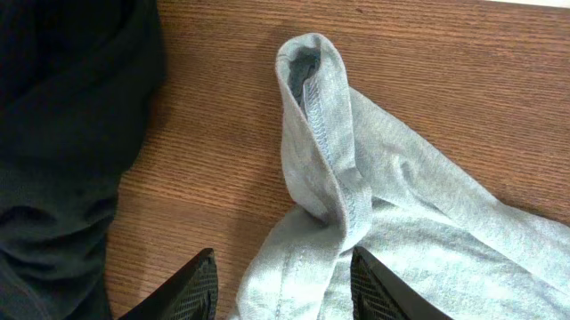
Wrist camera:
Q1. How far left/right must the TCP travel to sit in line with the black garment near (82, 57)?
A1. Left: 10.5 centimeters

Q2. Should the gripper go up or down in the onboard camera view so it's aimed squarely at the black garment near (82, 57)?
A2. Up

Q3. Tell me whether the jaws would still fall short of the black garment near (82, 57) once pushed 5 centimeters along their axis. (Y/N)
A3. Y

